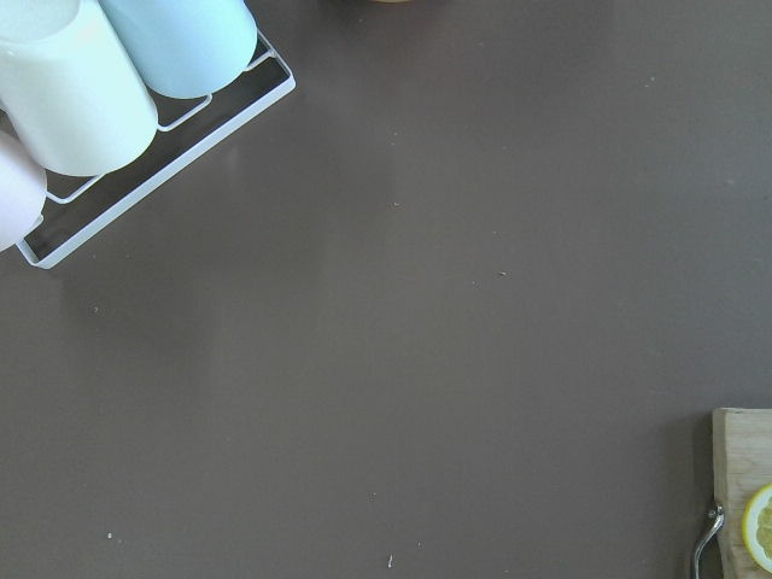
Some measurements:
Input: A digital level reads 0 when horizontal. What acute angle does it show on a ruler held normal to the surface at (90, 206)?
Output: 89°.
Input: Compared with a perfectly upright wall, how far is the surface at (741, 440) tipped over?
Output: 89°.
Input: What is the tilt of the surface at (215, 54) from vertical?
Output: 21°.
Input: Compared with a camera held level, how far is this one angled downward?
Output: 82°.
